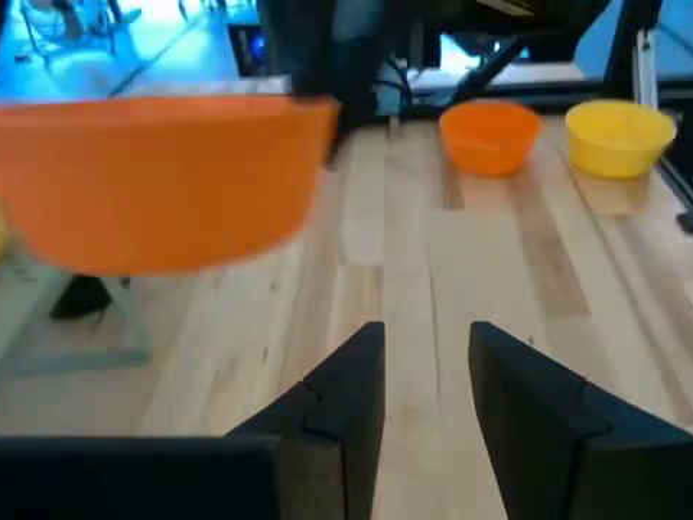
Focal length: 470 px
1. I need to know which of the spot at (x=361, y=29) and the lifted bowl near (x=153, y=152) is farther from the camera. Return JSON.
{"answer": "spot at (x=361, y=29)"}
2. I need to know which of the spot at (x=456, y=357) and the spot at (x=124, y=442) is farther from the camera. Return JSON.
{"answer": "spot at (x=456, y=357)"}
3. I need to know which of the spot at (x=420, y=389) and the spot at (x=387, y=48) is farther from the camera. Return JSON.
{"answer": "spot at (x=420, y=389)"}
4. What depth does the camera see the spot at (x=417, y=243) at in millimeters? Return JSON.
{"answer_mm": 471}
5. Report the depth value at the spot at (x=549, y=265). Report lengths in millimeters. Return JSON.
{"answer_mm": 426}
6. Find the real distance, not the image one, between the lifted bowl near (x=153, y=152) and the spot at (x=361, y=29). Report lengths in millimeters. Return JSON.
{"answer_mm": 90}
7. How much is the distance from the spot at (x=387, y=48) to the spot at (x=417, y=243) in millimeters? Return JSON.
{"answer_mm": 313}
